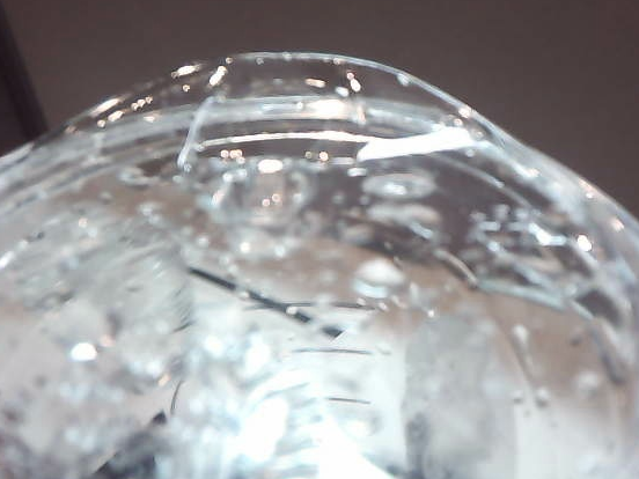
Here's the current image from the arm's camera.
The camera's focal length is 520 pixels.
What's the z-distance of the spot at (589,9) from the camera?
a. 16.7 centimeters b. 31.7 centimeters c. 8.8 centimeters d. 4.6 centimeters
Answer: b
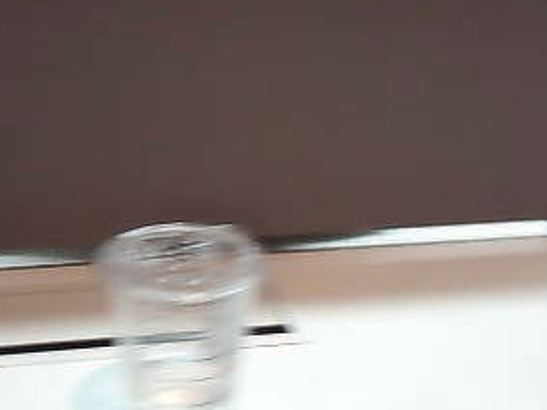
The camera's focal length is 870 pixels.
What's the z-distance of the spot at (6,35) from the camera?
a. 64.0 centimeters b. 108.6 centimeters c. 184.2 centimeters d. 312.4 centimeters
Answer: a
